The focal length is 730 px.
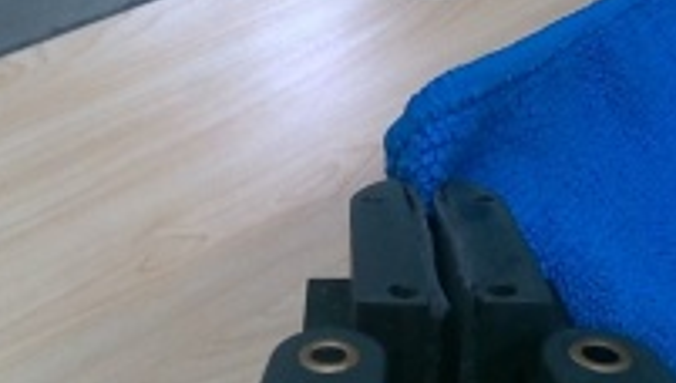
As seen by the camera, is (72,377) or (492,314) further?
(72,377)

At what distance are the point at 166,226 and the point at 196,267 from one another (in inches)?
1.09

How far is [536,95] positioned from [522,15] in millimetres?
328

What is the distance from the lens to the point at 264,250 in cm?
31.8

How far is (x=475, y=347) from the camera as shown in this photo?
0.256 feet

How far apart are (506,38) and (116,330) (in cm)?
27.4

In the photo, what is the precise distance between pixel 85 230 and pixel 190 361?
0.284 ft

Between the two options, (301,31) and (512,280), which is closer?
(512,280)

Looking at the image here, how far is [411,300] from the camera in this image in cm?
8.0

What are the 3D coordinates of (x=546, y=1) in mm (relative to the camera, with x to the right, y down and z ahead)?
(131, -119, 457)

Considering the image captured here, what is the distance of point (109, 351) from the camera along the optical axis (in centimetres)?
28.4

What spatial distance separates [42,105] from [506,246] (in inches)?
13.80

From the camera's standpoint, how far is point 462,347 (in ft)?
0.264

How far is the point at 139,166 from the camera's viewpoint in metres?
0.355

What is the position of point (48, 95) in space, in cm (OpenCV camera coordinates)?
(-15.5, -5.1, 39.3)

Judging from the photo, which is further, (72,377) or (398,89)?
(398,89)

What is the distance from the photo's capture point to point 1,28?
1.432 metres

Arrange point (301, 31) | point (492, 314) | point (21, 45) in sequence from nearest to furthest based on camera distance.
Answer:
point (492, 314) < point (301, 31) < point (21, 45)

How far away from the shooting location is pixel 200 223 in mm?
330

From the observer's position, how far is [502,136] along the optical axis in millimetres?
133

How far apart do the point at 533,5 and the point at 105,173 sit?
0.276 m

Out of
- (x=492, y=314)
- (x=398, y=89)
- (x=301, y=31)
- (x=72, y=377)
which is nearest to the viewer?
(x=492, y=314)

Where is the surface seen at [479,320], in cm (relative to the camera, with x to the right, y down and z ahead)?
(1.5, 1.4, 7.7)
